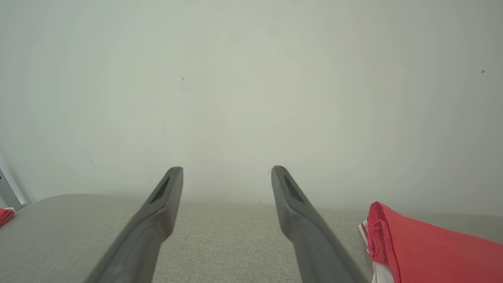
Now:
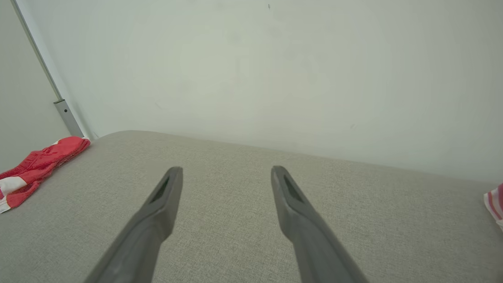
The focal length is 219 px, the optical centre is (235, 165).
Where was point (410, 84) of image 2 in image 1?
[304, 134]
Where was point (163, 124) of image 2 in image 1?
[102, 184]
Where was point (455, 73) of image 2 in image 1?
[335, 122]
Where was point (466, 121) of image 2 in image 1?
[355, 159]
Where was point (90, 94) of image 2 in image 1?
[26, 160]
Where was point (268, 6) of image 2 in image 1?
[181, 79]
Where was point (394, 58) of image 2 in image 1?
[287, 115]
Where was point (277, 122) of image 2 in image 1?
[207, 174]
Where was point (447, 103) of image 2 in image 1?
[336, 147]
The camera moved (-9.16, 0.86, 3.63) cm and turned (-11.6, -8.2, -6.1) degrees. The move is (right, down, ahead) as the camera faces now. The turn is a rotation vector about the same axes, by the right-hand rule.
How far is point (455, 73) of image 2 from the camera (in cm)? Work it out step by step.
Match in image 1: (335, 122)
Lens distortion: too large to triangulate
Depth: about 34.4 cm
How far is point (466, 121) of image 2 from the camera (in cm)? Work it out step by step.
Match in image 1: (355, 159)
Lens distortion: too large to triangulate
Depth: about 36.9 cm
